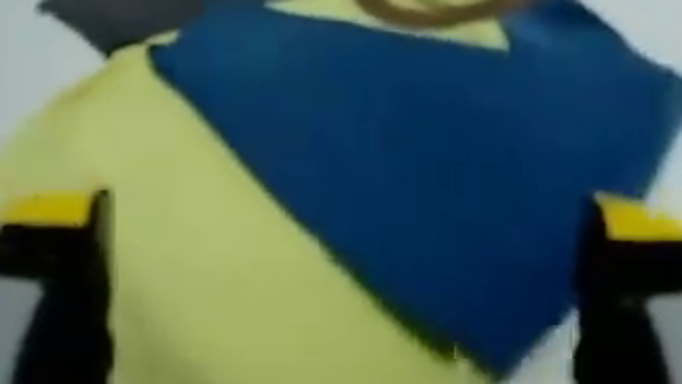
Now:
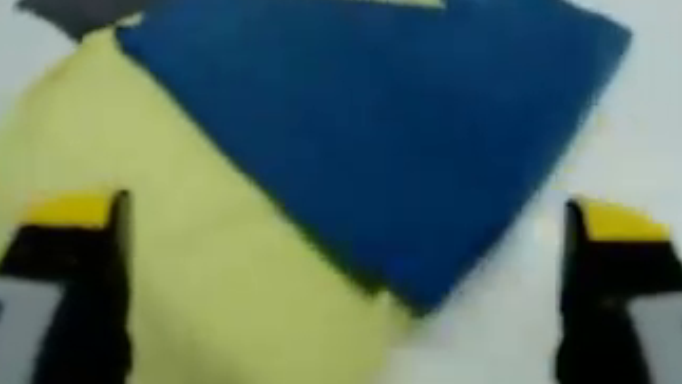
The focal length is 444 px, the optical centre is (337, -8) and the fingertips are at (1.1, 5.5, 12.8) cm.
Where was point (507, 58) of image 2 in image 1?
[577, 109]
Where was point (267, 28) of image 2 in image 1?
[314, 58]
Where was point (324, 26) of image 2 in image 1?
[376, 60]
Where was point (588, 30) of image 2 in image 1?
[654, 82]
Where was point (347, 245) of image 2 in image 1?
[400, 296]
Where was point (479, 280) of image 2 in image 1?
[549, 350]
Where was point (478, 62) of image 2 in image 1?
[547, 112]
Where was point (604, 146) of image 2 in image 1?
[673, 204]
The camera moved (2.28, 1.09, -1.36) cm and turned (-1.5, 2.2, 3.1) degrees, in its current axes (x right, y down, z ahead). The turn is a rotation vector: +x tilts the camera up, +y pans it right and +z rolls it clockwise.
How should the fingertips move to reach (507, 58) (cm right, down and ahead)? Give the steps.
Same point in image 1: (577, 109)
Lens distortion: too large to triangulate
Depth ≈ 18.8 cm
Right of the camera ≈ 7.6 cm
Down from the camera ≈ 3.0 cm
Offset = (right, down, depth) - fingertips = (7.6, 3.0, 18.8) - (1.1, 5.5, 12.8) = (6.5, -2.5, 6.0) cm
Is that point where the fingertips would close? no
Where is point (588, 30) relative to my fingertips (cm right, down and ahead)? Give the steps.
Same point in image 1: (654, 82)
Lens distortion: too large to triangulate
Depth ≈ 18.4 cm
Right of the camera ≈ 11.7 cm
Down from the camera ≈ 1.8 cm
Offset = (right, down, depth) - fingertips = (11.7, 1.8, 18.4) - (1.1, 5.5, 12.8) = (10.6, -3.7, 5.6) cm
Is that point where the fingertips would close? no
